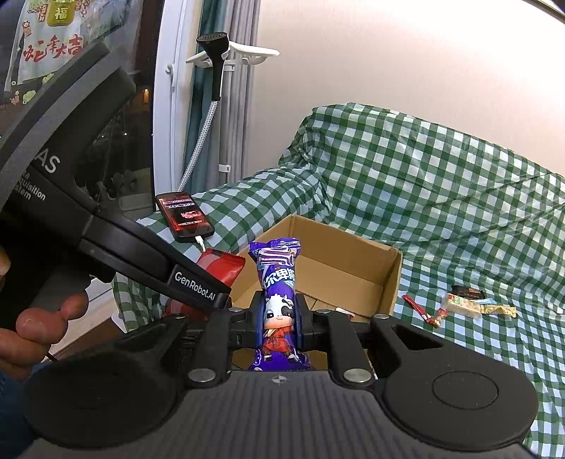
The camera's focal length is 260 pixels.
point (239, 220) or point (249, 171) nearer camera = Point (239, 220)
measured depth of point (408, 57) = 0.721 m
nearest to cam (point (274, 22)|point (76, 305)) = Point (76, 305)
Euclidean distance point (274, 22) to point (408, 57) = 0.613 m
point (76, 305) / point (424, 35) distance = 1.145 m
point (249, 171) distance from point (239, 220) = 0.796 m
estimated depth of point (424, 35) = 0.649 m
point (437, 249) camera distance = 0.727 m
